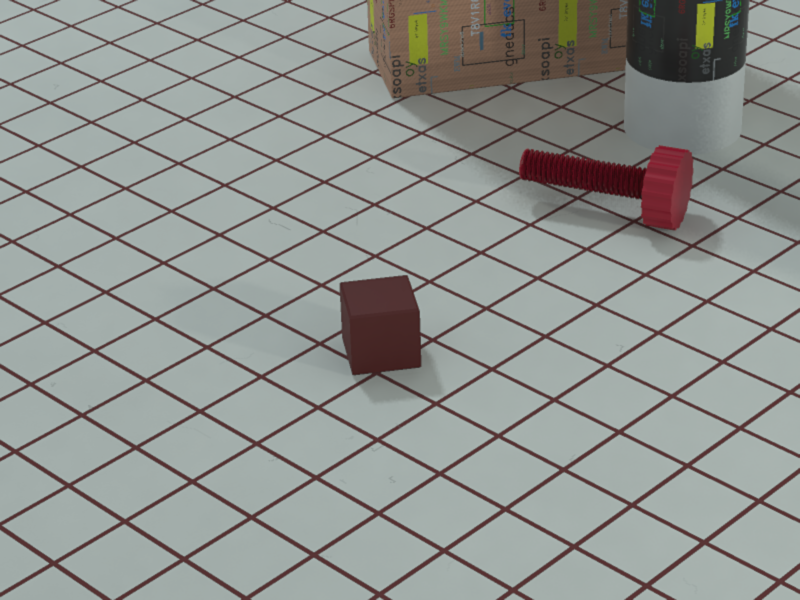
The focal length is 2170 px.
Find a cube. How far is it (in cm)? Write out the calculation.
Location: (380, 325)
Edge pixels: (375, 278), (386, 371)
Size in the image = √((386 − 375)² + (371 − 278)²) = 94 px
Real size ≈ 4.1 cm
Distance from the camera = focal length × real size ÷ size in the image = 2170 × 4.1 ÷ 94 = 94.6 cm
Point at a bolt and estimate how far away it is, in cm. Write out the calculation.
Location: (646, 185)
Edge pixels: (520, 163), (690, 191)
Size in the image = √((690 − 520)² + (191 − 163)²) = 172 px
Real size ≈ 8.2 cm
Distance from the camera = focal length × real size ÷ size in the image = 2170 × 8.2 ÷ 172 = 103.5 cm
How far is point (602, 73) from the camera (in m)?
1.170
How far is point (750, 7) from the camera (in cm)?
123.8
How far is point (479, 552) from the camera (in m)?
0.820
